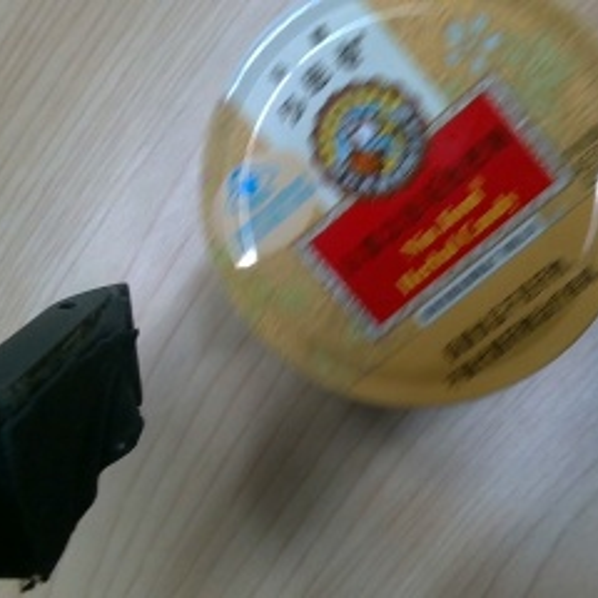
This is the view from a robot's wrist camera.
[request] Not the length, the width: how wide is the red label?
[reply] 1.4 cm
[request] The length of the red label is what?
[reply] 3.5 cm
